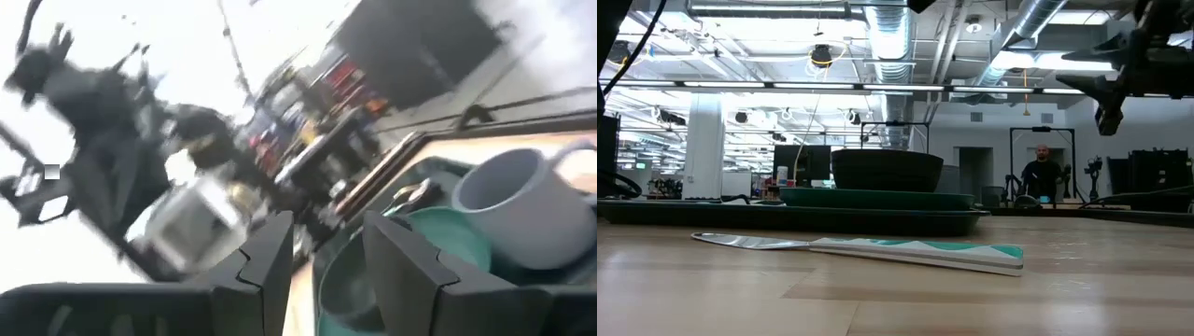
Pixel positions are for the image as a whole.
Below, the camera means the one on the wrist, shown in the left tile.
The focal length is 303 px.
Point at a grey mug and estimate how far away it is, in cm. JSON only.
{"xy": [517, 210], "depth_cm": 25.7}
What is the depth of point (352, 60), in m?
4.120
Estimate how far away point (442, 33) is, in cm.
381.2
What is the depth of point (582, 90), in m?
2.185
